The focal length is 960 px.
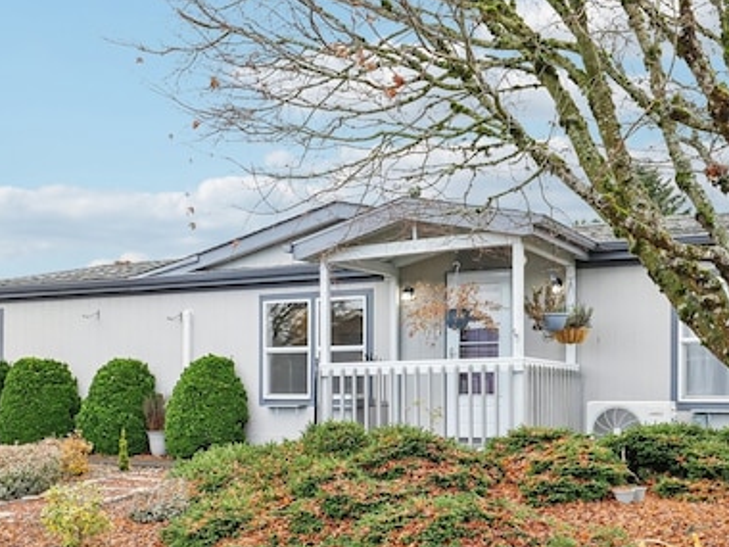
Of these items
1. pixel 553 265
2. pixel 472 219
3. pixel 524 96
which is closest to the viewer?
pixel 524 96

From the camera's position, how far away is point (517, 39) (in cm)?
629

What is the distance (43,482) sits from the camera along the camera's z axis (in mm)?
10299

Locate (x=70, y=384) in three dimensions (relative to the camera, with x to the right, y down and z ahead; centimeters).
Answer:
(-452, 172, 1492)

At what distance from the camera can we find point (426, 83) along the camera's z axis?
6.55m

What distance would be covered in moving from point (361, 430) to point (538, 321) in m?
3.39

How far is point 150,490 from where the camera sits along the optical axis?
8.75 m

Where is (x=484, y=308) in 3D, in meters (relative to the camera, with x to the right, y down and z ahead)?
(1.50, 0.43, 12.04)

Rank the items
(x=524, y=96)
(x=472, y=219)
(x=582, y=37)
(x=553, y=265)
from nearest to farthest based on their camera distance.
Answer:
1. (x=582, y=37)
2. (x=524, y=96)
3. (x=472, y=219)
4. (x=553, y=265)

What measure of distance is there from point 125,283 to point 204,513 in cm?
856

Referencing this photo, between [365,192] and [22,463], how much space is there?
580 centimetres

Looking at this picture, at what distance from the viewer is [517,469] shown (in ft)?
26.3

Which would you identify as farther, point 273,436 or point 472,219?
point 273,436

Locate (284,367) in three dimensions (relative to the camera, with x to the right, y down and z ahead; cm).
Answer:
(-115, 136, 1390)

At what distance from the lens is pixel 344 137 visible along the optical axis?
21.3 ft

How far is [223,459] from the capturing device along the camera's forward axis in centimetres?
898

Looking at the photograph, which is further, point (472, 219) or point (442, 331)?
point (442, 331)

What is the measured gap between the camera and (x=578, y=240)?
11.3 metres

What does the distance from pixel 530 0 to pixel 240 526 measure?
4208 mm

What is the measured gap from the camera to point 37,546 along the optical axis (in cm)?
758

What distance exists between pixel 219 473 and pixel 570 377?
4.89 metres

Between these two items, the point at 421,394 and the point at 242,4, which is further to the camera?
the point at 421,394

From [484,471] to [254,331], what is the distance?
6.98 meters
